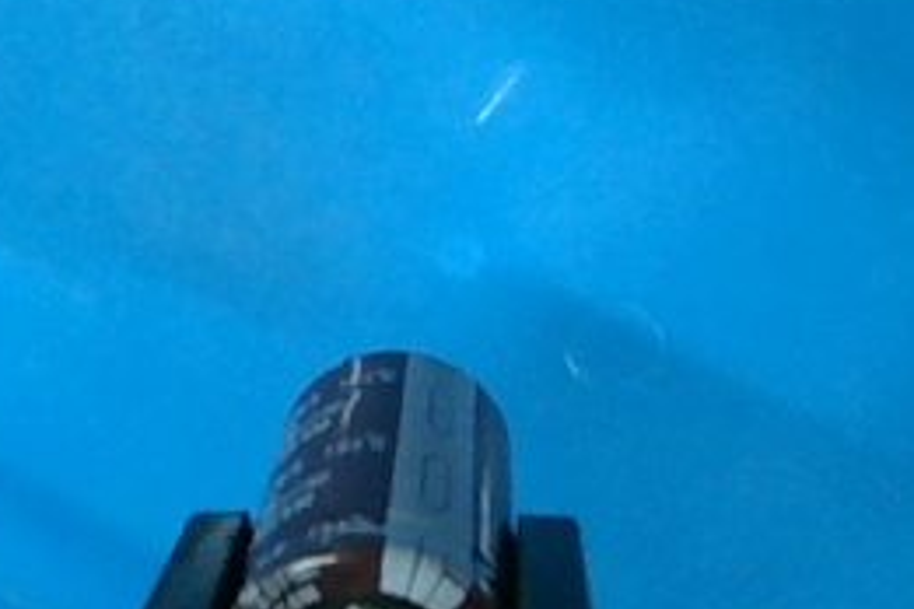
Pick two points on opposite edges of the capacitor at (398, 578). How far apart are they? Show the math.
Real size ~ 2.8 cm
Edges: (248, 543), (514, 606)
Size in pixels = sqrt((514 - 248)**2 + (606 - 543)**2) = 273 px
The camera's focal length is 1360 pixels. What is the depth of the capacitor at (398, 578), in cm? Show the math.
Depth = focal length * real size / size in pixels = 1360 * 2.8 / 273 = 13.9 cm
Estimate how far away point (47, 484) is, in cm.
24.9
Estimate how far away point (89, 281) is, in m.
0.236
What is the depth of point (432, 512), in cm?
14.1
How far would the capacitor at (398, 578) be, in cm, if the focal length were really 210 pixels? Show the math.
Depth = focal length * real size / size in pixels = 210 * 2.8 / 273 = 2.2 cm
